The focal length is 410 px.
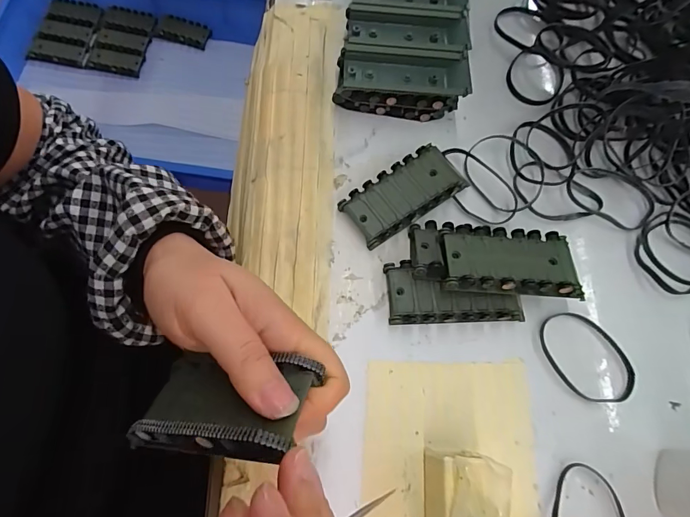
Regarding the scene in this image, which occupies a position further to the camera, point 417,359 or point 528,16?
point 528,16

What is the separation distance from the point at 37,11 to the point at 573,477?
3.247 feet

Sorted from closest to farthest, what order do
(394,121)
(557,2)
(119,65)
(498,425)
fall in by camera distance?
(498,425), (394,121), (557,2), (119,65)

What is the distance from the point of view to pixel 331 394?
18.3 centimetres

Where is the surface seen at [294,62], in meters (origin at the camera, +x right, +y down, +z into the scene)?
(-0.044, -0.168, 0.346)

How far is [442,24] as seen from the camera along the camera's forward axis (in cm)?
35.2

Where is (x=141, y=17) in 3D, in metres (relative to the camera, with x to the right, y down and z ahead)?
(-0.358, -0.425, 0.680)

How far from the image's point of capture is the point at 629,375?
302 millimetres

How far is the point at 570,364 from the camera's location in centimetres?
29.8

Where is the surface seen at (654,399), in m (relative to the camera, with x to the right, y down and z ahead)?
(0.210, 0.096, 0.302)

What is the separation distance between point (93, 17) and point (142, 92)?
182mm

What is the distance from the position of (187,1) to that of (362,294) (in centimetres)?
66.1

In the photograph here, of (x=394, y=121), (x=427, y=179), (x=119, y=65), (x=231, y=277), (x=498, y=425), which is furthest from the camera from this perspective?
(x=119, y=65)

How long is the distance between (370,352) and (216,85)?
1.909 feet

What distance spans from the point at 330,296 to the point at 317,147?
122 millimetres

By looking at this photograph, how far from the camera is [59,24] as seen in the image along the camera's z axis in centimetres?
65.8

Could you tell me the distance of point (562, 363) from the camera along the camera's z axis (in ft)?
0.977

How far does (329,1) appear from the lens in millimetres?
383

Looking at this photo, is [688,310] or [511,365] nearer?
[511,365]

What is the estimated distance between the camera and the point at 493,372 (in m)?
0.287

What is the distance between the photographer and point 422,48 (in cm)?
33.8

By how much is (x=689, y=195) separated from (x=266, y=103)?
13.40 inches

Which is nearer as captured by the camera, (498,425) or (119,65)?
(498,425)
